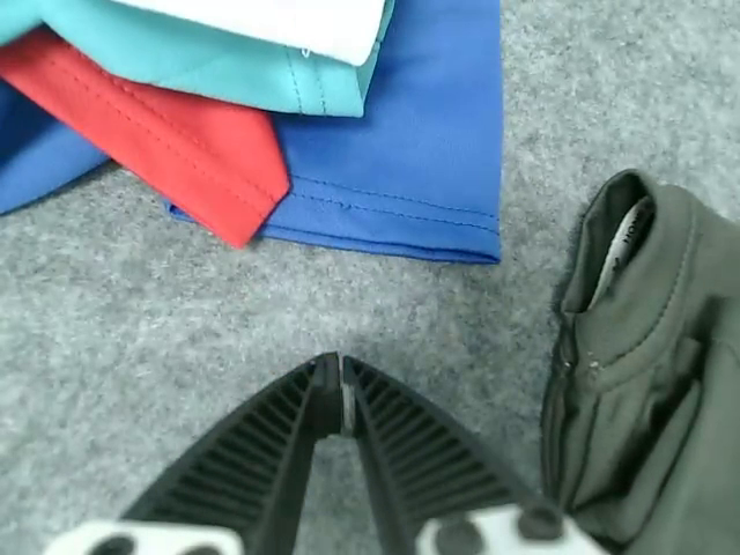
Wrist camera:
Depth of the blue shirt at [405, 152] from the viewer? ~0.172 m
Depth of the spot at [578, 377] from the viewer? ~0.158 m
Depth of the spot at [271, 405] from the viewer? ~0.108 m
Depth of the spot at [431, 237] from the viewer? ~0.165 m
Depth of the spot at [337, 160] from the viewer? ~0.165 m
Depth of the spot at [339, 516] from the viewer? ~0.146 m
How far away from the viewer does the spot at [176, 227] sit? ~0.156 m
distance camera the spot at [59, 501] ~0.132 m
